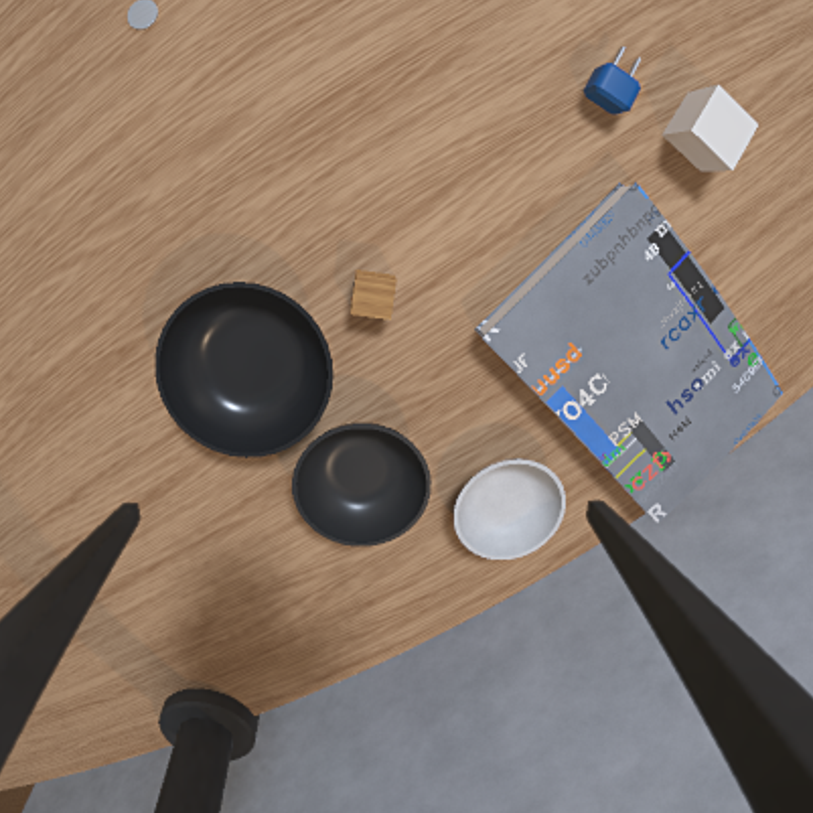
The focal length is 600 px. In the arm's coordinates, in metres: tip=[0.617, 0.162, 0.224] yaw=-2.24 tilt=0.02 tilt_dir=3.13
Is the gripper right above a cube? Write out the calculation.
Cube: at (374, 294)
Where the gripper would land: (357, 307)
Gap right in the picture ≈ 0.009 m
Gap up in the picture ≈ 0.007 m
Picture right, in the arm's axes = (cos(yaw), sin(yaw)) = (cos(-2.24), sin(-2.24)) = (-0.620, -0.784)
Picture up, in the arm's axes = (-sin(yaw), cos(yaw)) = (0.784, -0.620)
Move = gap right × picture right + gap up × picture up = 0.009 × (-0.620, -0.784) + 0.007 × (0.784, -0.620) = (0.000, -0.011) m
Target = tip + move = (0.617, 0.162) + (0.000, -0.011) = (0.617, 0.151) m
Length of the move = √(0.000² + (-0.011)²) = 0.011 m
Lined up (within 0.02 m)? 0.011 < 0.02, so yes
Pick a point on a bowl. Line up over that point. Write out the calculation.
Bowl: at (244, 370)
Where the gripper would land: (357, 307)
Gap right in the picture ≈ -0.074 m
Gap up in the picture ≈ -0.043 m
Picture right, in the arm's axes = (cos(yaw), sin(yaw)) = (cos(-2.24), sin(-2.24)) = (-0.620, -0.784)
Picture up, in the arm's axes = (-sin(yaw), cos(yaw)) = (0.784, -0.620)
Move = gap right × picture right + gap up × picture up = -0.074 × (-0.620, -0.784) + (-0.043) × (0.784, -0.620) = (0.012, 0.085) m
Target = tip + move = (0.617, 0.162) + (0.012, 0.085) = (0.629, 0.247) m
Length of the move = √(0.012² + 0.085²) = 0.086 m
Lined up already (within 0.02 m)? 0.086 ≥ 0.02, so no
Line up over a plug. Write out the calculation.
Plug: at (613, 86)
Where the gripper would land: (357, 307)
Gap right in the picture ≈ 0.155 m
Gap up in the picture ≈ 0.139 m
Picture right, in the arm's axes = (cos(yaw), sin(yaw)) = (cos(-2.24), sin(-2.24)) = (-0.620, -0.784)
Picture up, in the arm's axes = (-sin(yaw), cos(yaw)) = (0.784, -0.620)
Move = gap right × picture right + gap up × picture up = 0.155 × (-0.620, -0.784) + 0.139 × (0.784, -0.620) = (0.013, -0.208) m
Target = tip + move = (0.617, 0.162) + (0.013, -0.208) = (0.630, -0.046) m
Length of the move = √(0.013² + (-0.208)²) = 0.208 m
Lined up already (within 0.02 m)? 0.208 ≥ 0.02, so no
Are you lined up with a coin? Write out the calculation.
Coin: at (142, 15)
Where the gripper would land: (357, 307)
Gap right in the picture ≈ -0.139 m
Gap up in the picture ≈ 0.191 m
Picture right, in the arm's axes = (cos(yaw), sin(yaw)) = (cos(-2.24), sin(-2.24)) = (-0.620, -0.784)
Picture up, in the arm's axes = (-sin(yaw), cos(yaw)) = (0.784, -0.620)
Move = gap right × picture right + gap up × picture up = -0.139 × (-0.620, -0.784) + 0.191 × (0.784, -0.620) = (0.236, -0.009) m
Target = tip + move = (0.617, 0.162) + (0.236, -0.009) = (0.853, 0.153) m
Length of the move = √(0.236² + (-0.009)²) = 0.236 m
Lined up (within 0.02 m)? 0.236 ≥ 0.02, so no
